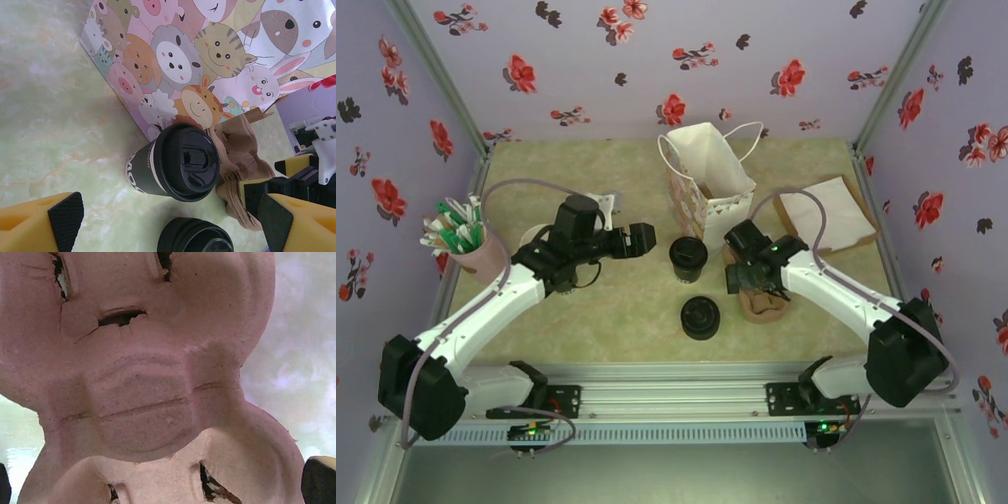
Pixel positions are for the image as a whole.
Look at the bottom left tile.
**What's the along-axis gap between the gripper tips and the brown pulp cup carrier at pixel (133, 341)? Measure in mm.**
around 23 mm

